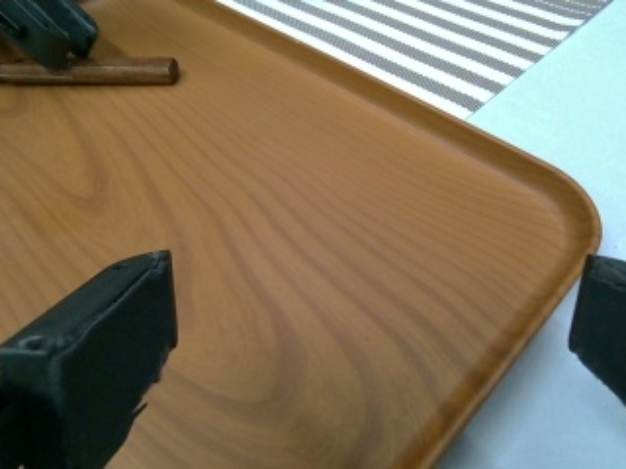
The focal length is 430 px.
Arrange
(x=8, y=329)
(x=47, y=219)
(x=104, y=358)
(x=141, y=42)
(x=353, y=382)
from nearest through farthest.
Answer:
(x=104, y=358)
(x=353, y=382)
(x=8, y=329)
(x=47, y=219)
(x=141, y=42)

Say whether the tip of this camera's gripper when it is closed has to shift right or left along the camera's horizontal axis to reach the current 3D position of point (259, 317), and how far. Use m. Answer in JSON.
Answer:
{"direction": "left", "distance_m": 0.032}

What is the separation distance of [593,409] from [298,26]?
0.908 ft

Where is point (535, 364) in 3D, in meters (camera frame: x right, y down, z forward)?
(0.074, 0.043, 0.138)

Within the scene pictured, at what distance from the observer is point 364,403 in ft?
0.427

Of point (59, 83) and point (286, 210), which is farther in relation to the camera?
point (59, 83)

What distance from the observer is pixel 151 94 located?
245 mm

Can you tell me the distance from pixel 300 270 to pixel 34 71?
21.3cm

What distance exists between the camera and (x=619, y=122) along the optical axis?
212 mm

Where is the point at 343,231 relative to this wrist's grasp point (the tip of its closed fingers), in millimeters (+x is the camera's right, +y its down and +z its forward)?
(-1, -8, 61)

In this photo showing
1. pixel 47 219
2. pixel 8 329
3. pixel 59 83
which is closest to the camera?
pixel 8 329

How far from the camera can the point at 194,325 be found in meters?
0.151

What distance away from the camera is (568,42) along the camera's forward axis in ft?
0.864

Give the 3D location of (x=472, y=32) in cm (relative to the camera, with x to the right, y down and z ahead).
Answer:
(10.6, -13.5, 27.7)

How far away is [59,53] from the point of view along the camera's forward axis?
24.3 cm

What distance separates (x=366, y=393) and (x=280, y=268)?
5.7 cm

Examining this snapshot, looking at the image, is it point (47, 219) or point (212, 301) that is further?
point (47, 219)

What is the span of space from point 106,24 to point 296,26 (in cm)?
13.5

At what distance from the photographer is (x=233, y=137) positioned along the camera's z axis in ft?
0.706

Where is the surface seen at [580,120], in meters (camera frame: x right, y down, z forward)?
(0.140, -0.060, 0.215)

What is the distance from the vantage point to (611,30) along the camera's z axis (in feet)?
0.885

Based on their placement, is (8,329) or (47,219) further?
(47,219)

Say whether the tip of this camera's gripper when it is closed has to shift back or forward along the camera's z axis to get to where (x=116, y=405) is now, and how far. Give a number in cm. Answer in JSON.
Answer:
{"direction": "back", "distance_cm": 4.4}

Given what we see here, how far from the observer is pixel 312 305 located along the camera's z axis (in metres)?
0.153

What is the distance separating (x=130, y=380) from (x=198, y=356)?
0.075 metres

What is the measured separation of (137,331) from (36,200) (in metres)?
0.159

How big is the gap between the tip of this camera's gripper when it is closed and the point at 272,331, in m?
0.052
